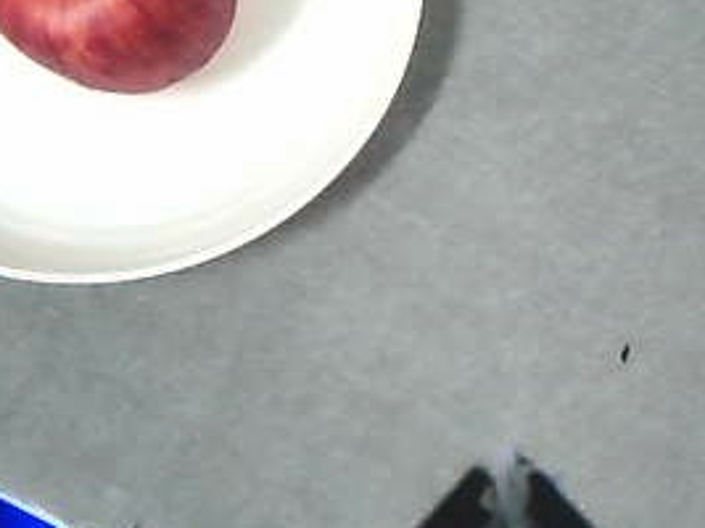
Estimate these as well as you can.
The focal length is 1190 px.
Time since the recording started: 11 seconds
Query: Range to the plate located at (283, 83)?
Result: 0.391 m
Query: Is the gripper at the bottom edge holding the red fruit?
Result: No, it isn't holding it
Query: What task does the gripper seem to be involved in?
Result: Moving fruit on or off a plate
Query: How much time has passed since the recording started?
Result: 11 seconds have passed since the recording started.
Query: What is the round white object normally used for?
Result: Serving or holding food
